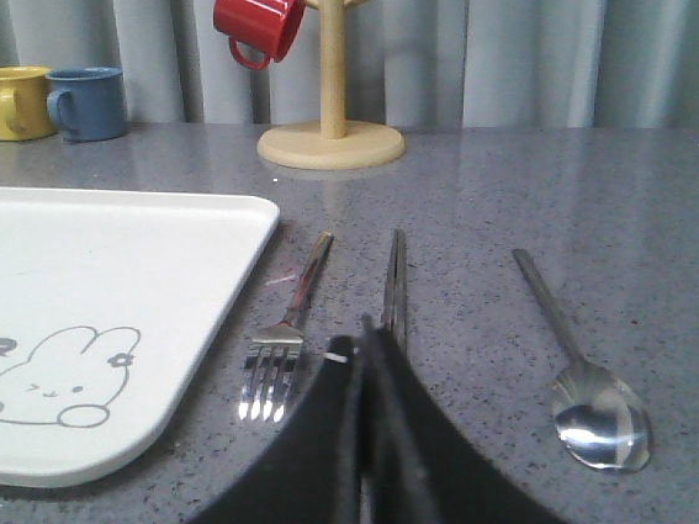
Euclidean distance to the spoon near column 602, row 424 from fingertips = 16.1 centimeters
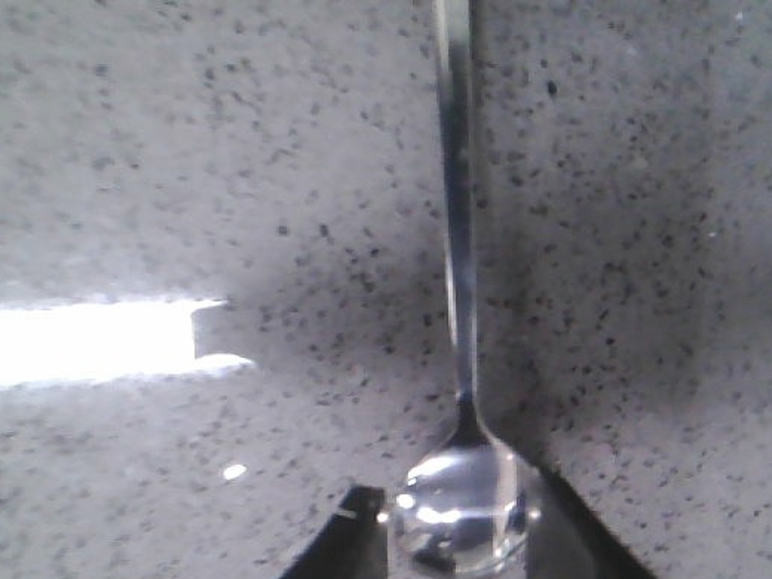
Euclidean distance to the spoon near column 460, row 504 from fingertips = 6.1 centimeters
